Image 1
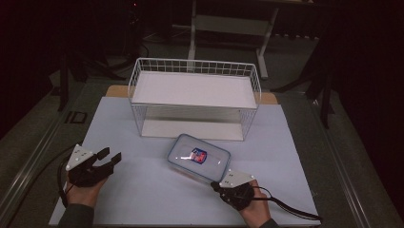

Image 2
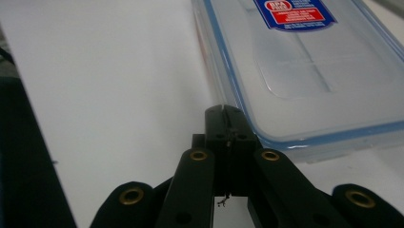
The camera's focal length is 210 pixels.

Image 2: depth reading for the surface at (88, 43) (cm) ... 21.2
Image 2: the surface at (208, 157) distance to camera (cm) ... 7.2
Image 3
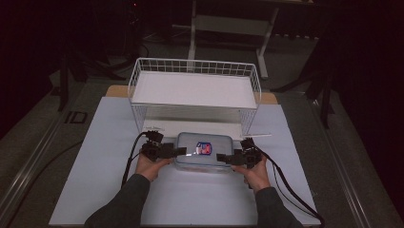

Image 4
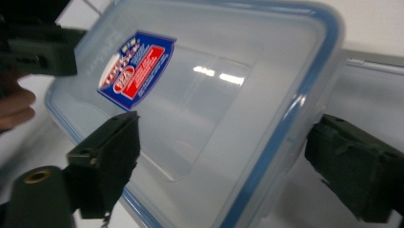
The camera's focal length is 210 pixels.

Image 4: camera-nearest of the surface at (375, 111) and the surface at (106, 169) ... surface at (106, 169)
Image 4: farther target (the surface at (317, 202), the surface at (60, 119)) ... surface at (60, 119)
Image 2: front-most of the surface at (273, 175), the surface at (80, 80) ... surface at (273, 175)
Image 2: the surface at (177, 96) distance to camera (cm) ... 18.8
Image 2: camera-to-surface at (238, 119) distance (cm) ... 9.4
